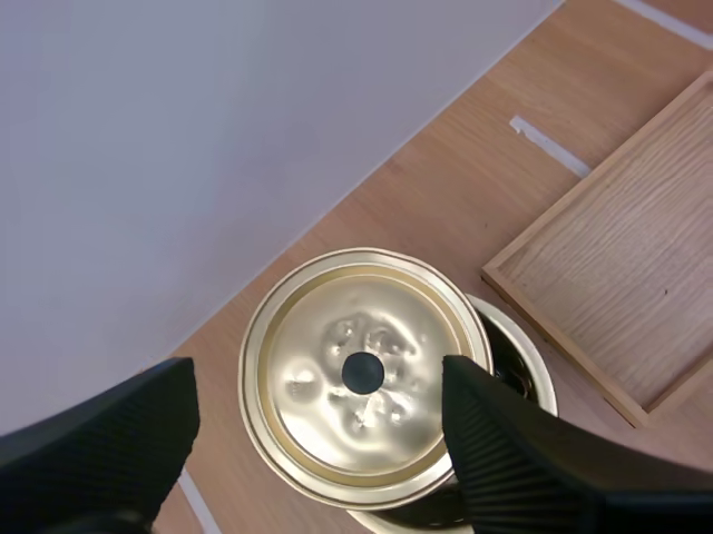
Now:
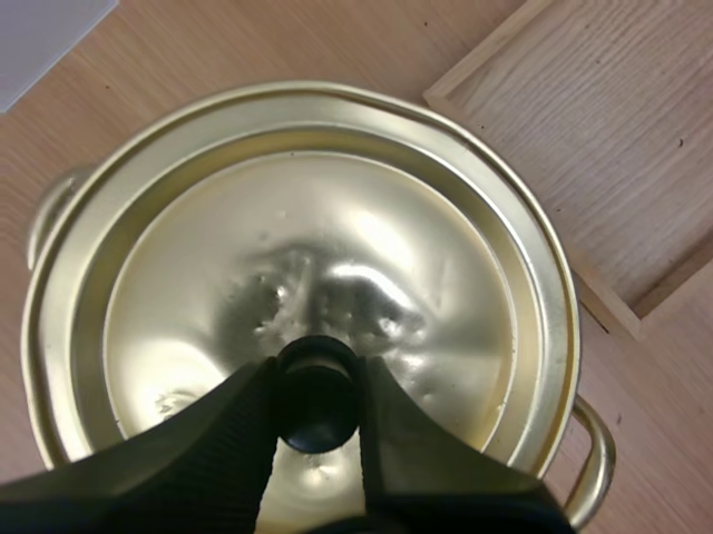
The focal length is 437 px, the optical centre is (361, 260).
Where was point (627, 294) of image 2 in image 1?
[642, 398]
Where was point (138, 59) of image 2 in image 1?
[322, 250]
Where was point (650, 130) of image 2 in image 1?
[641, 284]
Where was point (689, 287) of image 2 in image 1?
[683, 390]
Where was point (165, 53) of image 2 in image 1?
[337, 247]
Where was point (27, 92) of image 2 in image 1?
[264, 269]
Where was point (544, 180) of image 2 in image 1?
[569, 317]
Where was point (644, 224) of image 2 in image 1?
[647, 346]
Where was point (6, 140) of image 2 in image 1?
[249, 294]
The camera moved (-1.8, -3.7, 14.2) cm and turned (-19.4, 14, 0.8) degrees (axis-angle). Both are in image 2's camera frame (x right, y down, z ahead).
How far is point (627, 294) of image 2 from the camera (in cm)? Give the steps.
Match in image 1: (642, 398)
Lens distortion: small
Without the rotation = (642, 398) rotated by (19.4, -14, -0.8) degrees = (501, 236)
Parallax in x = 501 − 627 = -126 px
Pixels from centre = 501 − 361 = 140 px
Depth = (focal length × move right − pixels from centre × move ahead) ÷ parallax = (437 × (-1.8) − 140 × 14.2) ÷ (-126) = (-786.6 − 1988) ÷ (-126) = -2774.6 ÷ (-126) = 22.0 cm
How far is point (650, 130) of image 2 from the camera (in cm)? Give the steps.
Match in image 1: (641, 284)
Lens distortion: small
Without the rotation = (641, 284) rotated by (19.4, -14, -0.8) degrees = (515, 135)
Parallax in x = 515 − 650 = -135 px
Pixels from centre = 515 − 361 = 154 px
Depth = (focal length × move right − pixels from centre × move ahead) ÷ parallax = (437 × (-1.8) − 154 × 14.2) ÷ (-135) = (-786.6 − 2186.8) ÷ (-135) = -2973.4 ÷ (-135) = 22.0 cm
